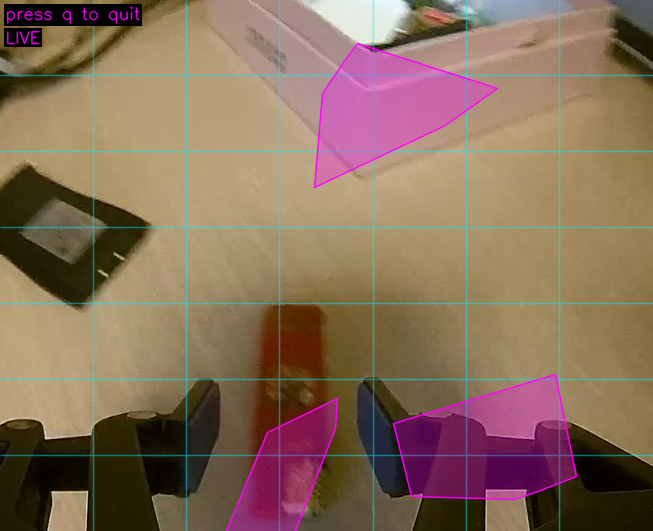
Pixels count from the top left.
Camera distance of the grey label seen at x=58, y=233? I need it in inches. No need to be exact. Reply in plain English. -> About 9 in.
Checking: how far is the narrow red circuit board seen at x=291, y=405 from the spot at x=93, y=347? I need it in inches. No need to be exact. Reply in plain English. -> About 3 in, straight-line.
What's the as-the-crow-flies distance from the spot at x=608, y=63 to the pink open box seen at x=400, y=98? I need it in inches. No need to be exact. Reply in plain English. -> approx 10 in
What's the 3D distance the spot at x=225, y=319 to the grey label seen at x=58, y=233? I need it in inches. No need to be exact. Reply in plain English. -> ~3 in
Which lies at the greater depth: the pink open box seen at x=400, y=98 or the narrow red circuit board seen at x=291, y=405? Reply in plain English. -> The pink open box sits farther back.
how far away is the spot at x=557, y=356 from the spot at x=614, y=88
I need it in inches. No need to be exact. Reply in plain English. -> approx 10 in
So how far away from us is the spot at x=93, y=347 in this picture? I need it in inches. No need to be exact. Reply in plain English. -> Depth: 8 in.
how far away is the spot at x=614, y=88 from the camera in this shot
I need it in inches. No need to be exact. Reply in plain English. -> 14 in or so.
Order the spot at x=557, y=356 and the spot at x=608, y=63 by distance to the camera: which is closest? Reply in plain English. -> The spot at x=557, y=356, by the look of it.
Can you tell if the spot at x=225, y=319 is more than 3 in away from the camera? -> yes
